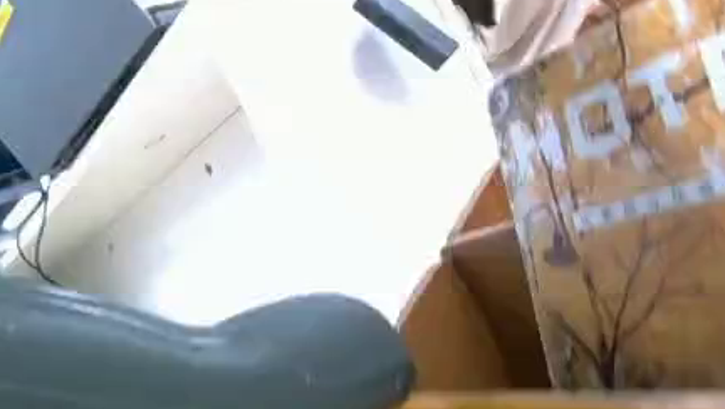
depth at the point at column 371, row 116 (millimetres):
450
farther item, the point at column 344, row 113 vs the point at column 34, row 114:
point at column 34, row 114
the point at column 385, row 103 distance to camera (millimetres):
458
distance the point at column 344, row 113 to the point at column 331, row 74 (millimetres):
25
